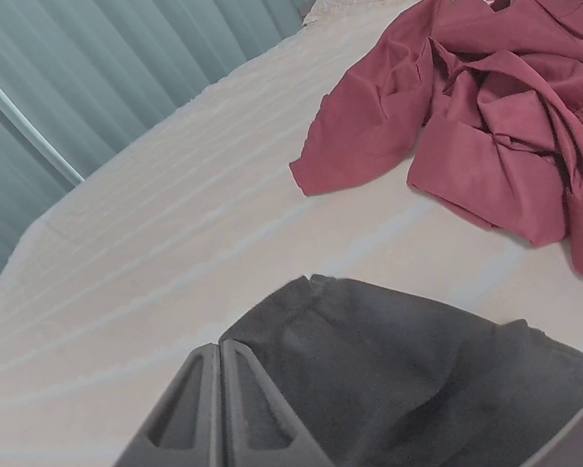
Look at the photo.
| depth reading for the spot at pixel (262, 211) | 288 millimeters |
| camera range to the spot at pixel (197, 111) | 687 millimeters |
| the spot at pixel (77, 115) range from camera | 920 millimeters |
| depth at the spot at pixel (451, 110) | 187 millimeters |
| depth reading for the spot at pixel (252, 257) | 252 millimeters |
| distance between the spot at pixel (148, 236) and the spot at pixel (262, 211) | 188 millimeters |
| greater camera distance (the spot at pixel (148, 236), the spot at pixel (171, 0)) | the spot at pixel (171, 0) |
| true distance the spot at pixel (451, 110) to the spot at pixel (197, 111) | 683 millimeters |
